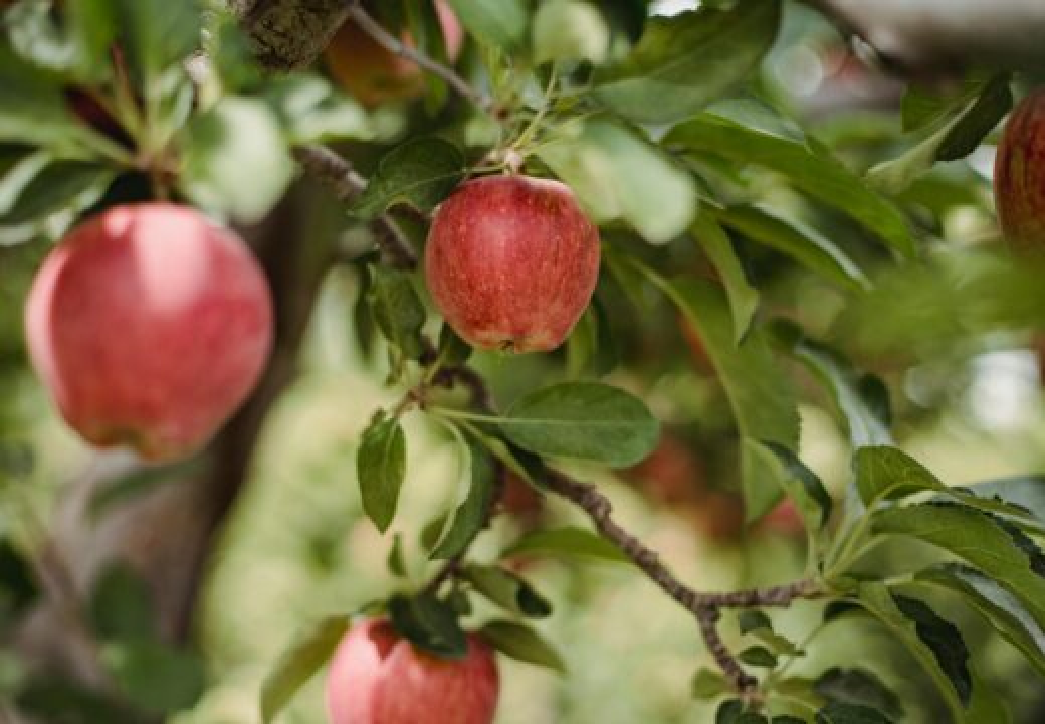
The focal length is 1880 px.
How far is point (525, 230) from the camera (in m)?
0.542
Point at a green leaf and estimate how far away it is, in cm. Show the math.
Position in the image: (798, 171)
Edges: (680, 123), (909, 230)
Apparent size = sqrt((909 - 680)^2 + (230 - 123)^2) = 253 px
Actual size ≈ 7.9 cm
Depth = focal length * actual size / apparent size = 1880 * 7.9 / 253 = 58.7 cm
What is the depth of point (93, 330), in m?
0.591
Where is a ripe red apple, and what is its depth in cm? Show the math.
Position in the image: (149, 328)
Edges: (139, 453), (159, 204)
Apparent size = sqrt((159 - 139)^2 + (453 - 204)^2) = 250 px
Actual size ≈ 8.0 cm
Depth = focal length * actual size / apparent size = 1880 * 8.0 / 250 = 60.2 cm
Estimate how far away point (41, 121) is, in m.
0.531
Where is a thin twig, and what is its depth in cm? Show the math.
Position in the image: (672, 584)
Edges: (545, 477), (756, 680)
Apparent size = sqrt((756 - 545)^2 + (680 - 477)^2) = 293 px
Actual size ≈ 9.9 cm
Depth = focal length * actual size / apparent size = 1880 * 9.9 / 293 = 63.5 cm
